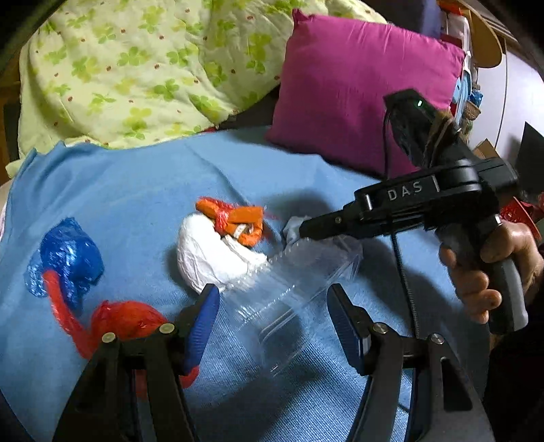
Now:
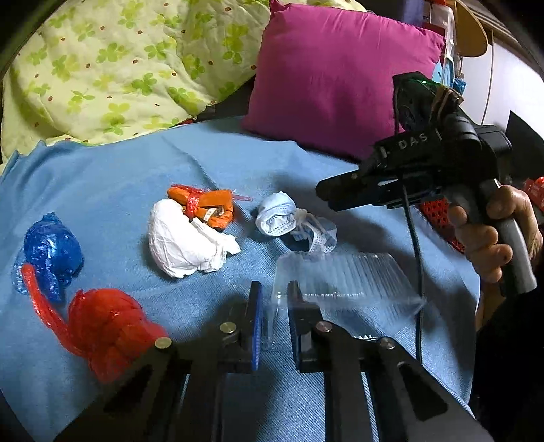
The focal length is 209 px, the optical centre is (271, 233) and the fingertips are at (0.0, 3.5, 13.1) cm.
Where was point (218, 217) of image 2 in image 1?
[248, 234]
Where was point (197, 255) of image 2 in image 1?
[228, 274]
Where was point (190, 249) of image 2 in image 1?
[222, 268]
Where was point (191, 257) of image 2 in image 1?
[222, 276]
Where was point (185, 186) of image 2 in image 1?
[214, 199]
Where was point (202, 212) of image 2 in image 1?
[232, 228]
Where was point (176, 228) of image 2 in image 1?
[208, 246]
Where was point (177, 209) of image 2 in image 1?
[209, 226]
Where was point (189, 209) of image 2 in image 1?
[219, 224]
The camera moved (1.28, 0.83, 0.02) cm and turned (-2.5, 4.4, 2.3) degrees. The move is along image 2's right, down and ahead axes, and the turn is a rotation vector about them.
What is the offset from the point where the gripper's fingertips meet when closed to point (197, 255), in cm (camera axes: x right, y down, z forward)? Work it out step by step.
Match in image 1: (228, 274)
Lens distortion: too large to triangulate
Depth by eye ≈ 14.3 cm
Right of the camera ≈ -5.3 cm
Down from the camera ≈ 1.6 cm
Offset = (right, down, depth) - fingertips = (-5.3, 1.6, 14.3) - (0.0, 3.5, 13.1) = (-5.3, -1.9, 1.2) cm
Between the fingers? no
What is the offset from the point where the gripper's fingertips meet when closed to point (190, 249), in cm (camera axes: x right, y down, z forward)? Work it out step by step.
Match in image 1: (222, 268)
Lens distortion: too large to triangulate
Depth by eye ≈ 13.9 cm
Right of the camera ≈ -5.7 cm
Down from the camera ≈ 1.1 cm
Offset = (right, down, depth) - fingertips = (-5.7, 1.1, 13.9) - (0.0, 3.5, 13.1) = (-5.7, -2.4, 0.8) cm
Between the fingers? no
